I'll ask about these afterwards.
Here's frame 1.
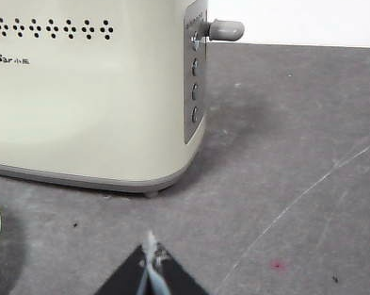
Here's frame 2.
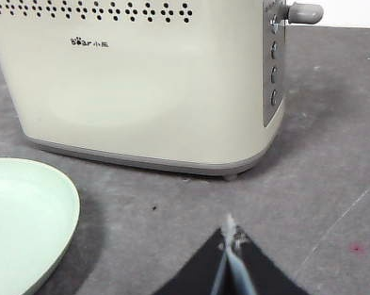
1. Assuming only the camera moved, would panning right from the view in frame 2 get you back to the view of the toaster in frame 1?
Yes
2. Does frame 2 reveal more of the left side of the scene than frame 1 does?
Yes
